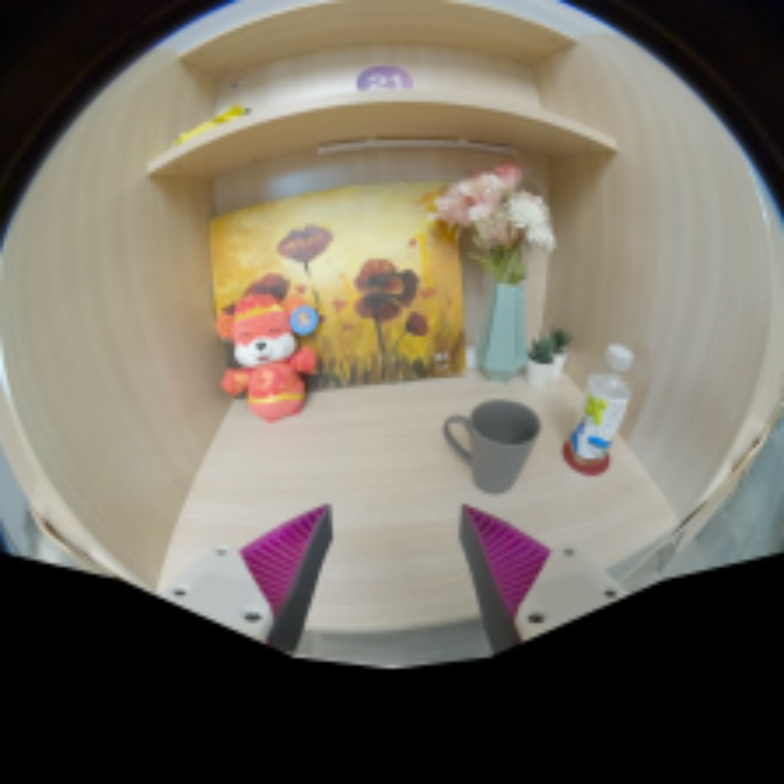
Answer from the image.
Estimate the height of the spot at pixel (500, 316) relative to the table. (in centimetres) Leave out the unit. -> 14.6
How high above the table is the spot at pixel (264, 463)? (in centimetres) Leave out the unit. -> 0.0
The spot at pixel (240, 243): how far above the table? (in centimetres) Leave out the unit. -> 32.5
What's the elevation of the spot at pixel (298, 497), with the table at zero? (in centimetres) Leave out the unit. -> 0.0
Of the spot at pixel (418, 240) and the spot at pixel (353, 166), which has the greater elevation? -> spot at pixel (353, 166)
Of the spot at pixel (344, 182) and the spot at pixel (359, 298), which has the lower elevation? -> spot at pixel (359, 298)
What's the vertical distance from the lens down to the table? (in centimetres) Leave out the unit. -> 33.0
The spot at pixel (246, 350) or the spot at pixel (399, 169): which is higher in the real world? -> spot at pixel (399, 169)
